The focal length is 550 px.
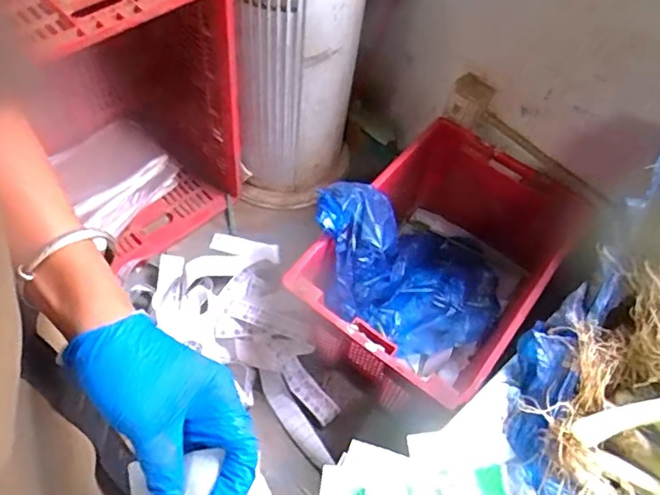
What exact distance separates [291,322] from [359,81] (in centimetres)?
90.0

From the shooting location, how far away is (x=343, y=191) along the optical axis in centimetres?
117.8

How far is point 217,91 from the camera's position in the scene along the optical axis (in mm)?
1295

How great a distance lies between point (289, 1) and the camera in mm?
1048

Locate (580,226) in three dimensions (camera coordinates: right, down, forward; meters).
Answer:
(0.570, -0.049, 1.261)

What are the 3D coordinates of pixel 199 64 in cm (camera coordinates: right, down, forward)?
(-29.8, -41.8, 126.3)

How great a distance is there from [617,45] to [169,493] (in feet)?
3.614

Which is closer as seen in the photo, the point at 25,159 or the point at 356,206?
the point at 25,159

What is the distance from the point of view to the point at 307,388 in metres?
1.277

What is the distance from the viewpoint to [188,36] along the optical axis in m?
1.230

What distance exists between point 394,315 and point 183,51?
0.776 meters

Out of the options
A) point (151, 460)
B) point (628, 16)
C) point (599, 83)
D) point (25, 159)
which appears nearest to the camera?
point (151, 460)

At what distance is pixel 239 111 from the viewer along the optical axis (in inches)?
52.04

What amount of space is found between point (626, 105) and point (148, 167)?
3.797ft

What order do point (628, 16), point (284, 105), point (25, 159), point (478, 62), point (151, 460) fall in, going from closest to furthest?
1. point (151, 460)
2. point (25, 159)
3. point (628, 16)
4. point (284, 105)
5. point (478, 62)

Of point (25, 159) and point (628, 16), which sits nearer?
point (25, 159)

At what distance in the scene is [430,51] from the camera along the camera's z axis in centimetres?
153.0

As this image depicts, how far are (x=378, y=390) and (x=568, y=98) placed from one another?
0.761 m

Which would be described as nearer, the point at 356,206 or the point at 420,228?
the point at 356,206

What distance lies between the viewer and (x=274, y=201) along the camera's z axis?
1.552 metres

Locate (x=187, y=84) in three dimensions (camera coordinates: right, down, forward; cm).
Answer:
(-34.3, -39.2, 133.1)

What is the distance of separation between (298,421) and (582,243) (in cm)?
76.4

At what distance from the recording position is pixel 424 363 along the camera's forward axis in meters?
1.362
